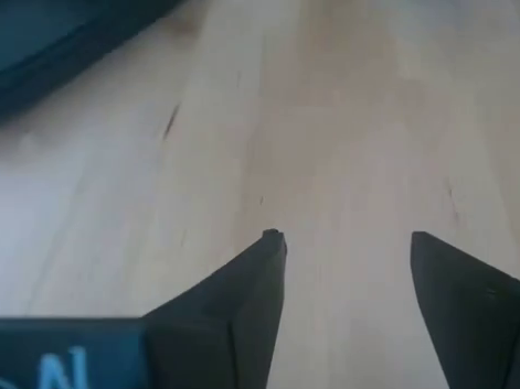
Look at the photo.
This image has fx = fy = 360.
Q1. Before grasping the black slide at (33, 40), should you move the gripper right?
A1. No

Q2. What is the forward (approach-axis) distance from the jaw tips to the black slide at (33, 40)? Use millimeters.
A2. Approx. 127mm

